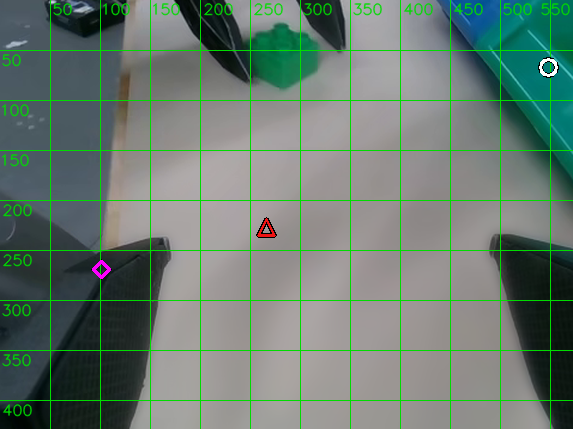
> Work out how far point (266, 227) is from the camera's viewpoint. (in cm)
21.1
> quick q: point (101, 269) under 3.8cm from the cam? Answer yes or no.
No.
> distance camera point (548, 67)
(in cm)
22.1
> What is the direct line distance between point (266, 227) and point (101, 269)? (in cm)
13.5
